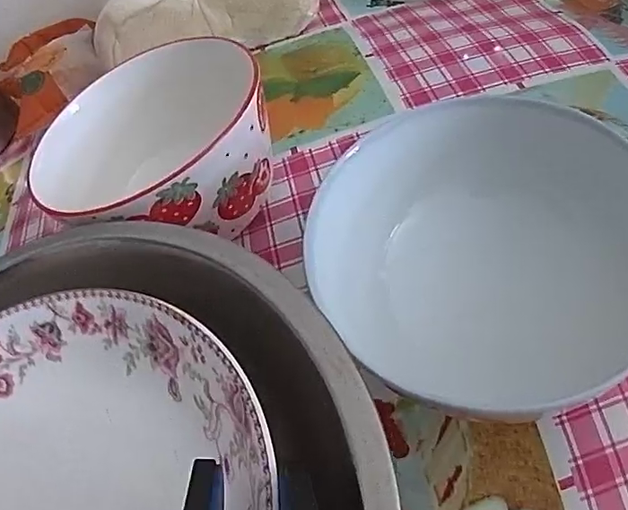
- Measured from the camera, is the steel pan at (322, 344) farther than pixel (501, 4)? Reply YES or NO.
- NO
